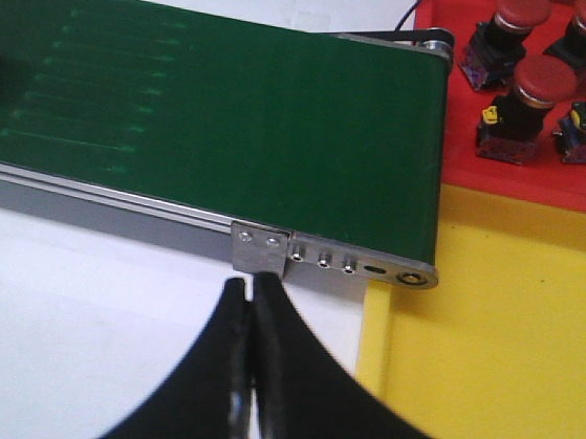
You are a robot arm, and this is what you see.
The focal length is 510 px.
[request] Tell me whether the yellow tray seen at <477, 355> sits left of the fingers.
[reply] No.
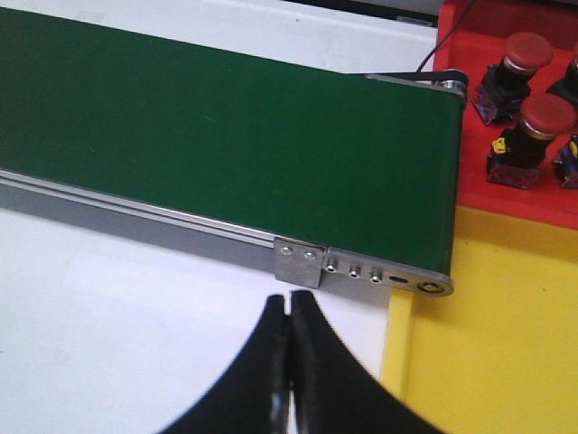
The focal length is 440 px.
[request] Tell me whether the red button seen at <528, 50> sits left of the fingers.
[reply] No.
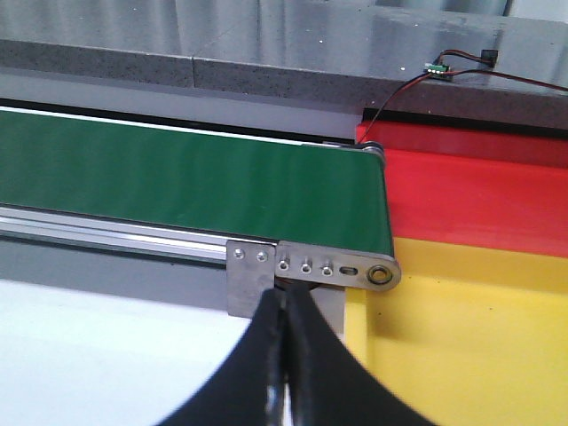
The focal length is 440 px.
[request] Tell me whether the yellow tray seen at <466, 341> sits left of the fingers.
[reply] No.
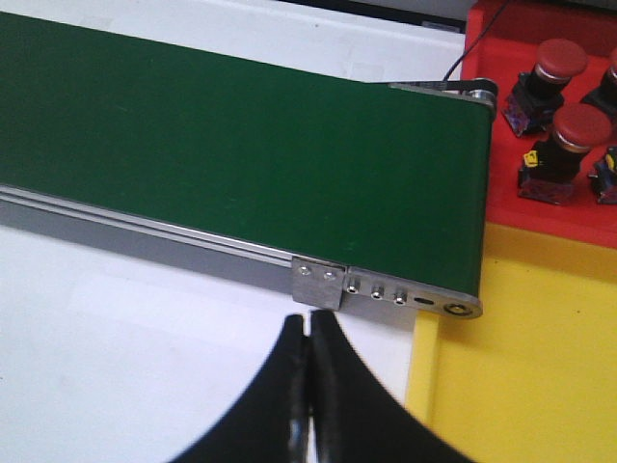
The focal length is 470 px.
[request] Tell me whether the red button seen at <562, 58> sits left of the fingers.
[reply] No.
